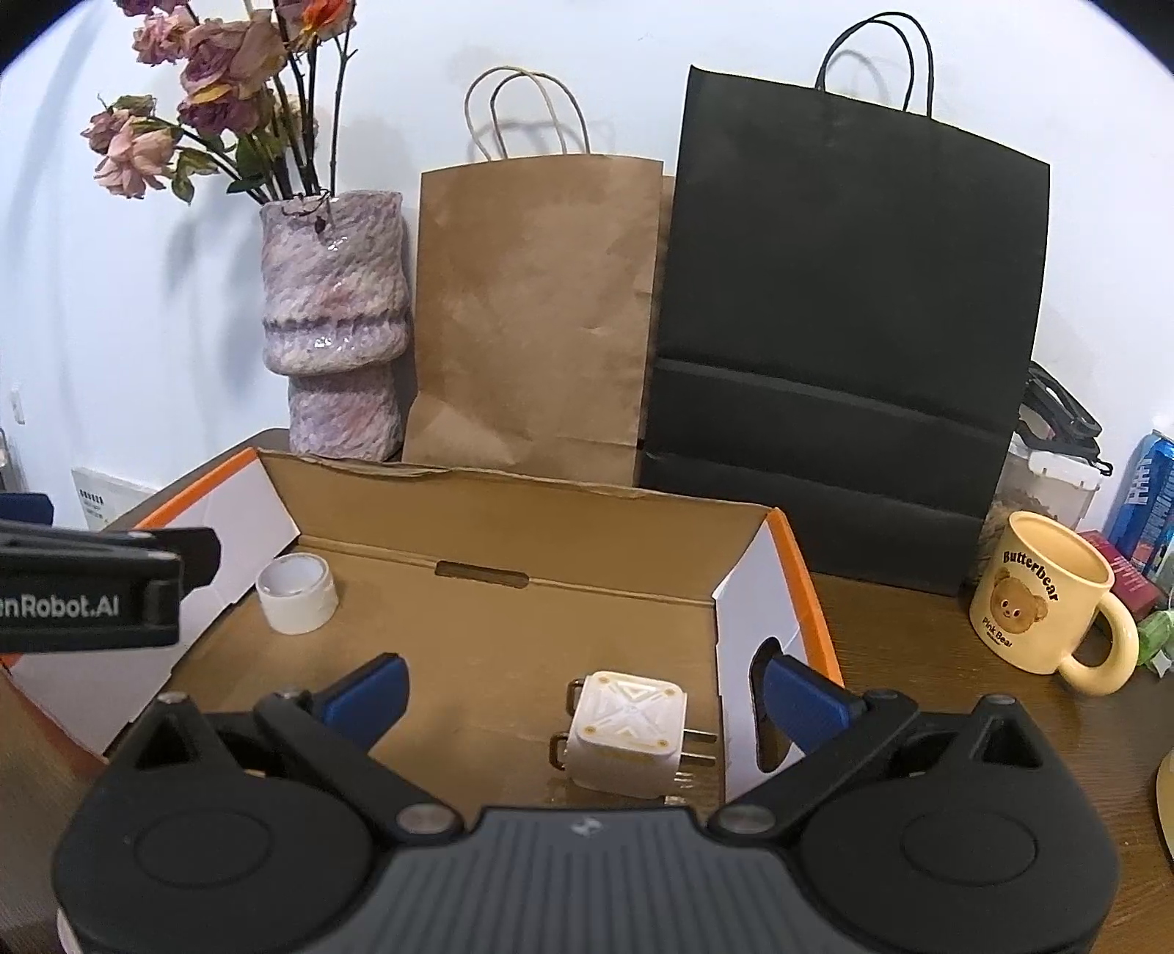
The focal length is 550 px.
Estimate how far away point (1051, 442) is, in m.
0.27
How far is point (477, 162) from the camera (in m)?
0.38
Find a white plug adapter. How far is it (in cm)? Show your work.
Pixel: (626, 732)
Edges: (570, 725), (683, 745)
Size in pixels = √((683 - 570)² + (745 - 725)²) = 115 px
Actual size ≈ 4.2 cm
Depth = focal length × actual size / size in pixels = 550 × 4.2 / 115 = 20.1 cm
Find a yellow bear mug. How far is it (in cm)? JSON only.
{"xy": [1041, 610], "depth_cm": 24.8}
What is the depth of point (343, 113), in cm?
36.7
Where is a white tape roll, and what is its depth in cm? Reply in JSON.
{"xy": [297, 593], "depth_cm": 25.2}
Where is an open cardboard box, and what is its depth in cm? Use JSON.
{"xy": [513, 500], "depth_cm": 29.8}
